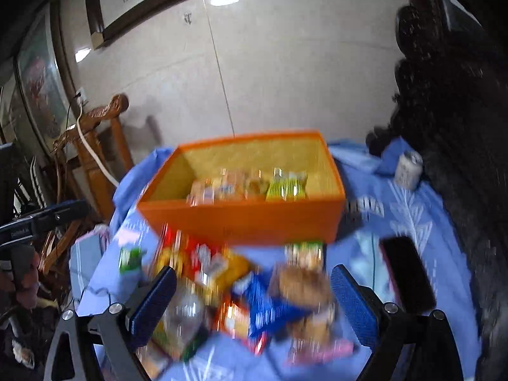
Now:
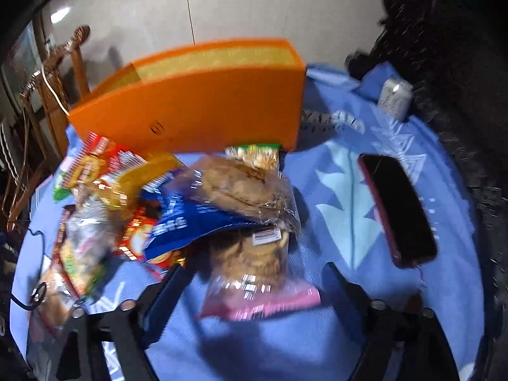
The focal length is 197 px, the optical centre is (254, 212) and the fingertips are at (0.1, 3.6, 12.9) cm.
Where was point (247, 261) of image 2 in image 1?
[311, 332]
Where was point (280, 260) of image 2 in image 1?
[330, 330]
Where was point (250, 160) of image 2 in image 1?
[303, 257]
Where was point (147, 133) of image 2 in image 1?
[218, 233]
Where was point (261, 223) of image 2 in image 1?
[319, 310]
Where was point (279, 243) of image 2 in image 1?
[329, 320]
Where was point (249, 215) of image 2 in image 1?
[312, 307]
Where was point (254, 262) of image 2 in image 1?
[315, 333]
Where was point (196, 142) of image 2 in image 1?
[258, 241]
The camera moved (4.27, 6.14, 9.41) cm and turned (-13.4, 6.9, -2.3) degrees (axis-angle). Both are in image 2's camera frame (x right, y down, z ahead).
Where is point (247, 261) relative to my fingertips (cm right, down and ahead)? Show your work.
Match in image 1: (311, 332)
Lens distortion: too large to triangulate
Estimated depth ≈ 14.2 cm
Right of the camera ≈ -0.5 cm
Down from the camera ≈ 3.7 cm
Offset = (right, down, depth) - fingertips = (-0.5, 3.7, 14.2) - (0.1, 3.6, 12.9) = (-0.6, 0.1, 1.3) cm
Between the fingers? maybe
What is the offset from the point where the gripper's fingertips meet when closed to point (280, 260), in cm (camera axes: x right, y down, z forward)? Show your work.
Match in image 1: (330, 330)
Lens distortion: too large to triangulate
Estimated depth ≈ 14.0 cm
Right of the camera ≈ 1.9 cm
Down from the camera ≈ 3.6 cm
Offset = (right, down, depth) - fingertips = (1.9, 3.6, 14.0) - (0.1, 3.6, 12.9) = (1.8, 0.0, 1.1) cm
Between the fingers? maybe
